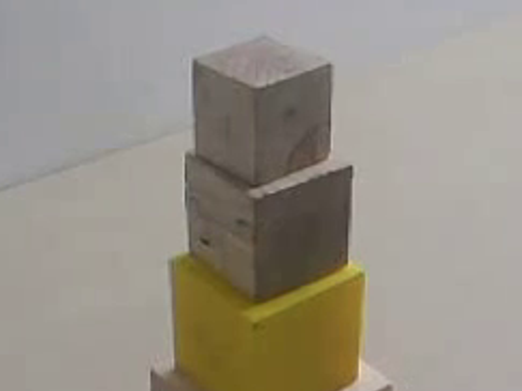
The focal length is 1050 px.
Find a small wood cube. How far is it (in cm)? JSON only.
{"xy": [263, 95], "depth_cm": 38.4}
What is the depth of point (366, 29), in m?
0.939
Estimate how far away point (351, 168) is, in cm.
41.7
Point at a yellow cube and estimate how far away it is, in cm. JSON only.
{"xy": [267, 359], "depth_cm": 42.8}
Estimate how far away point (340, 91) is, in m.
0.918
